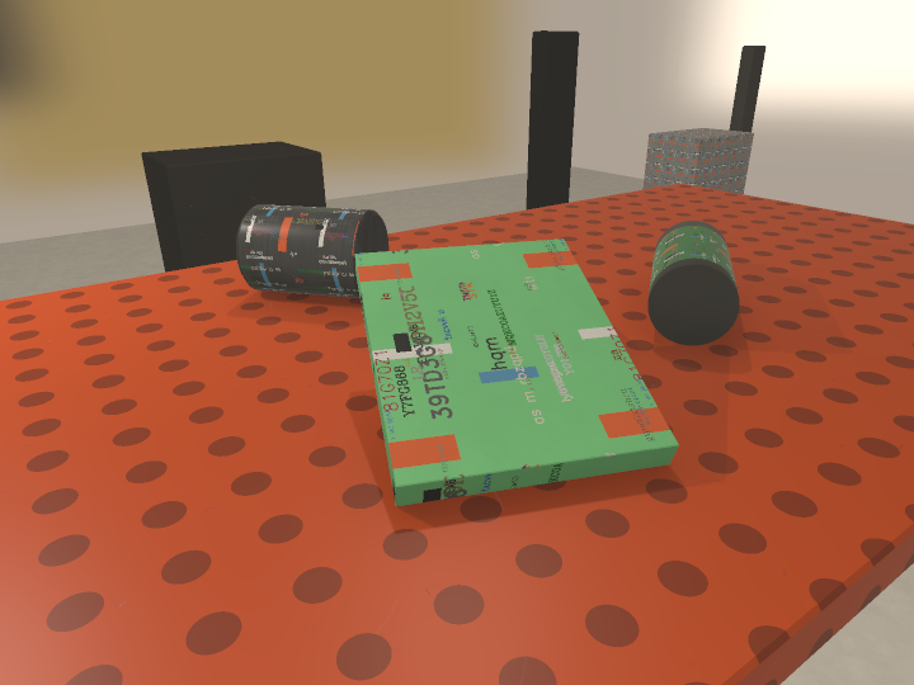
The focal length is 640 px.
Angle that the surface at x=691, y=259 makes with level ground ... 9°
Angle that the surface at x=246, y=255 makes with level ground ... 84°
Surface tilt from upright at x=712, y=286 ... 0°
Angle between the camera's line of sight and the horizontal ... 24°
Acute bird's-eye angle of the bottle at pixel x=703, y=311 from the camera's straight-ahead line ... 18°
